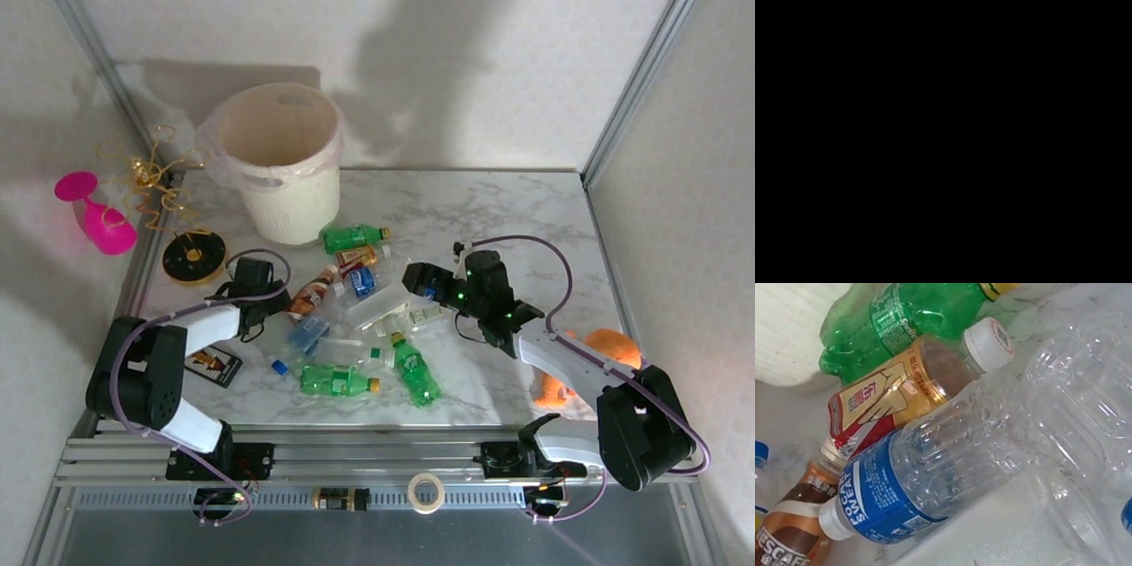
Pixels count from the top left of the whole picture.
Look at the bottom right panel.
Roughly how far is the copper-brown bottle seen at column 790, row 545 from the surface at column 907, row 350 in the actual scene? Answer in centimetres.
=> 17.3
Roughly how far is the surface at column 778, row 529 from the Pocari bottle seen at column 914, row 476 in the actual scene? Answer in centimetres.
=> 14.7
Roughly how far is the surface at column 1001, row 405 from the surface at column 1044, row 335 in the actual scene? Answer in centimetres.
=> 9.3
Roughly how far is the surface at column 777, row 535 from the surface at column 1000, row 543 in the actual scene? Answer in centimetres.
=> 19.8
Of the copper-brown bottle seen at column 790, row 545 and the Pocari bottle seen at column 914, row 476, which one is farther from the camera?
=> copper-brown bottle
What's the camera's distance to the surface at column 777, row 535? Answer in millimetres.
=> 309
